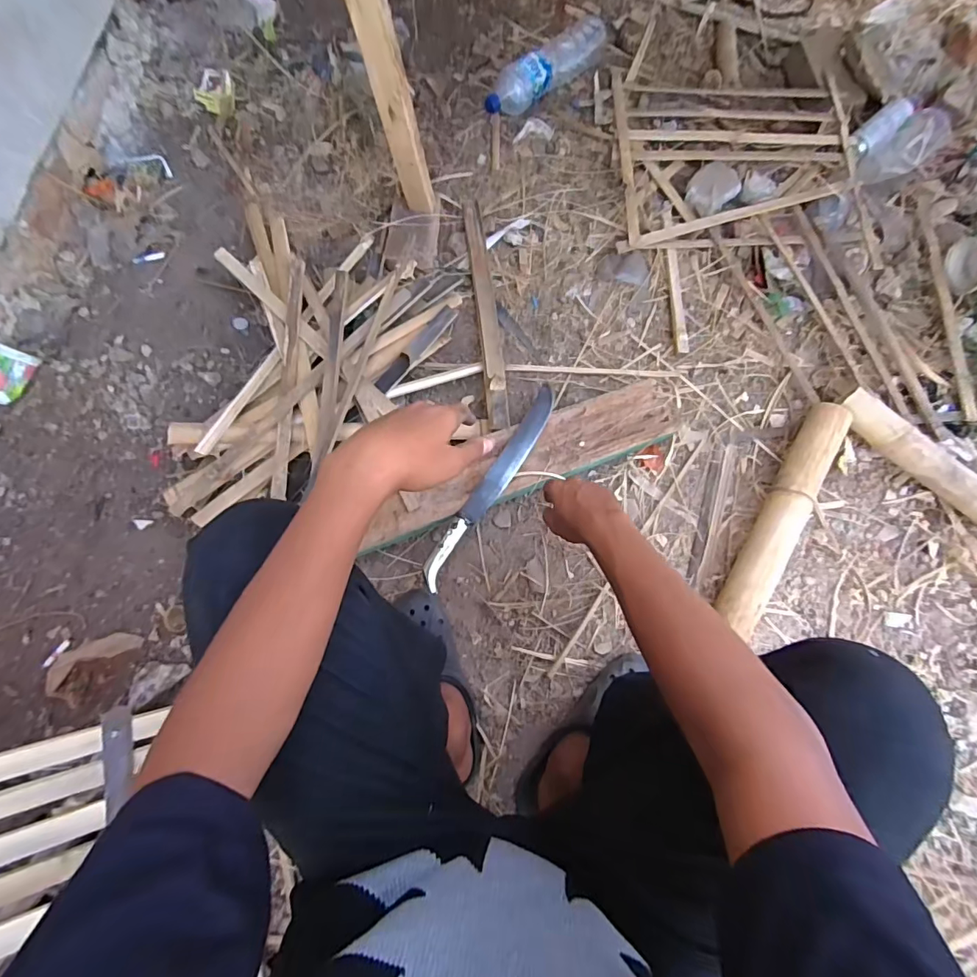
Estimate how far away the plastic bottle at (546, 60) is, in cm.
102.5
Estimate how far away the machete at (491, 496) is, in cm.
76.6
